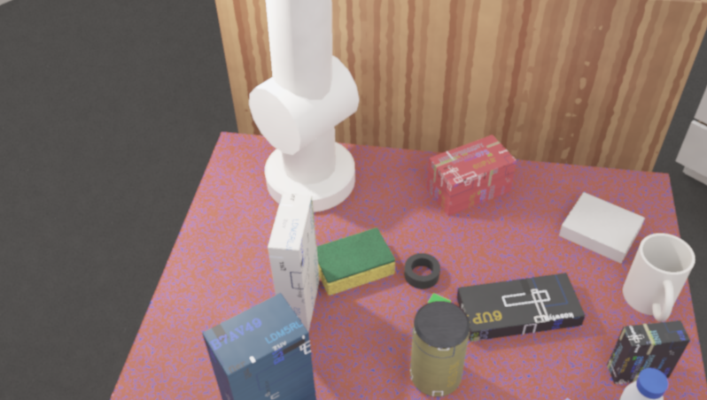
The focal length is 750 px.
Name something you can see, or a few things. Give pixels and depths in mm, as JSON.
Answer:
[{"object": "box", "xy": [263, 359], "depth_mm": 792}, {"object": "can", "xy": [438, 348], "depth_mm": 856}]

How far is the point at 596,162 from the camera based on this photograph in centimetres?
134.9

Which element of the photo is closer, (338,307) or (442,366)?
(442,366)

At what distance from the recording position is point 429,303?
0.892 meters

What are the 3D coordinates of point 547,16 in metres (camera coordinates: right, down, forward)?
(0.299, -0.283, 1.150)

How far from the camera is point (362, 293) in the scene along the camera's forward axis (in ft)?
3.459

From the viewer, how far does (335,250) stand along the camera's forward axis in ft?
3.491

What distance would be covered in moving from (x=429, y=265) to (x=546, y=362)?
0.211 metres

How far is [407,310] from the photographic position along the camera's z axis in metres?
1.033

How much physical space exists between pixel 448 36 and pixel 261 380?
0.654 meters

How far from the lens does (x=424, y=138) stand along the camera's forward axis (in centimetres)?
137.3

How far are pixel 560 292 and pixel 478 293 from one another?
111mm

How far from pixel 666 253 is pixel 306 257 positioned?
0.492m

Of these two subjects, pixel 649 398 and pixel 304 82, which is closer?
pixel 649 398

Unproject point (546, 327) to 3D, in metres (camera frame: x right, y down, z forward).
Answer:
(0.257, 0.171, 0.999)

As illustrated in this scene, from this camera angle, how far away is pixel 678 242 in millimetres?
994

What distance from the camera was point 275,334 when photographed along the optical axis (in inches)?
31.72

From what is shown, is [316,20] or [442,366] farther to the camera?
[316,20]
